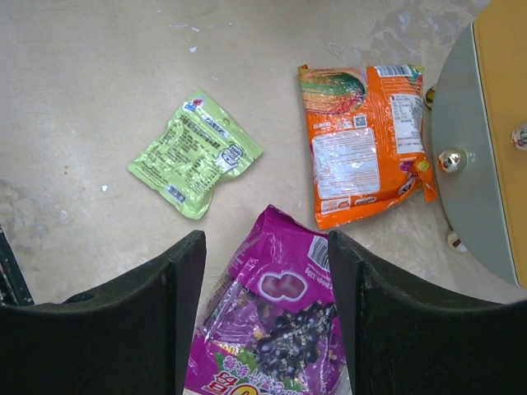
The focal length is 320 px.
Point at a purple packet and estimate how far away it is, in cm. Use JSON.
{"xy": [268, 335], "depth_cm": 25.4}
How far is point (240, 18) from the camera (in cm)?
33.9
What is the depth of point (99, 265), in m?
0.30
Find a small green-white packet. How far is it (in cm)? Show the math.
Position in the image: (203, 150)
Edge pixels: (161, 193), (231, 119)
Apparent size = √((231 − 161)² + (193 − 119)²) = 102 px
Real size ≈ 10.0 cm
Depth = focal length × real size ÷ apparent size = 320 × 10.0 ÷ 102 = 31.4 cm
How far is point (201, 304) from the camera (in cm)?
30.7
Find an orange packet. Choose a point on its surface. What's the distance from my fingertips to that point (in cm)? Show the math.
Where the fingertips would meet: at (266, 236), depth ≈ 15.0 cm
Orange packet: at (363, 111), depth ≈ 30.9 cm
Forward = object depth − fingertip depth = 30.9 − 15.0 = 15.9 cm
Right of the fingertips ≈ 9.2 cm
Down from the fingertips ≈ -10.2 cm
Total distance = √(forward² + right² + down²) = √(15.9² + 9.2² + (-10.2)²) = 21.0 cm
